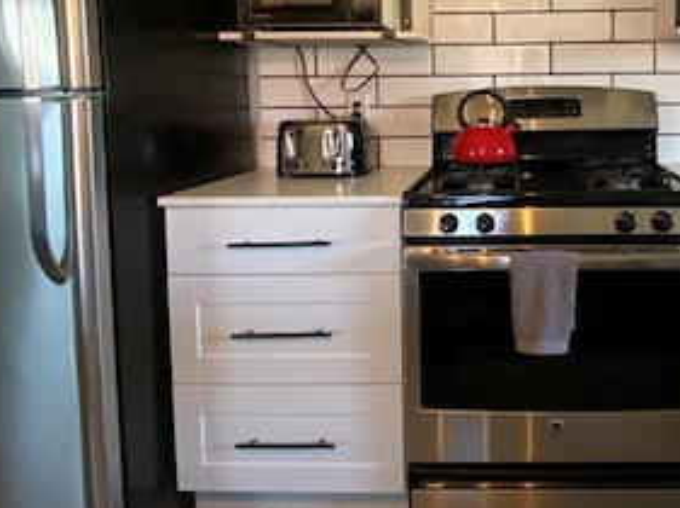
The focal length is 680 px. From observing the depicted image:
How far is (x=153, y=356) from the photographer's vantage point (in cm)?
200

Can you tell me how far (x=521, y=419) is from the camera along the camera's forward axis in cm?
177

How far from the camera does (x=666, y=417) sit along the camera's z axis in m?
1.67

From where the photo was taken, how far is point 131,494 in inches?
76.6

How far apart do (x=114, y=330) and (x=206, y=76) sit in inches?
30.4

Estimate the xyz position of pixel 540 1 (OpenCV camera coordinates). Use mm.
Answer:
(660, -837, 2092)

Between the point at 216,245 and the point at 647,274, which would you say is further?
the point at 216,245

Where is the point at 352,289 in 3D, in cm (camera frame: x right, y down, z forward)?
(5, 8, 185)

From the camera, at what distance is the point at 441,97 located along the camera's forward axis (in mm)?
2213

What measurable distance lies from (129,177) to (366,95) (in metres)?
0.86

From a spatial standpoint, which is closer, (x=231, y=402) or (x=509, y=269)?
(x=509, y=269)

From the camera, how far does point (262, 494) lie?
6.86 ft

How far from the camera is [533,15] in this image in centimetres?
211

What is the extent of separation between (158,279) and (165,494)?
1.86ft

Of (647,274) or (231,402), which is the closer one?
(647,274)

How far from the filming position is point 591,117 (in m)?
2.06

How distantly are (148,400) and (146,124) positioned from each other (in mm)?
704

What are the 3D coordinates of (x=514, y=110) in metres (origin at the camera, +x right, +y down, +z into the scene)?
(0.56, -0.46, 2.12)

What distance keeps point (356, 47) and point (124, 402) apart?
4.08ft

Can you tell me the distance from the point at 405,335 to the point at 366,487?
0.44 metres

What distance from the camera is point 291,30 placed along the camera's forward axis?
204cm
